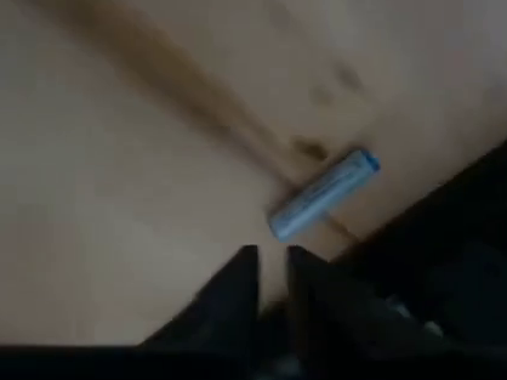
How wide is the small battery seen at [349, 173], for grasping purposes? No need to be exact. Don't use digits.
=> eleven millimetres
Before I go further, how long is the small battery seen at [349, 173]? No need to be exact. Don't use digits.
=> forty-four millimetres
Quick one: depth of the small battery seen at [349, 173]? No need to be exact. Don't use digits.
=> one hundred thirty-seven millimetres
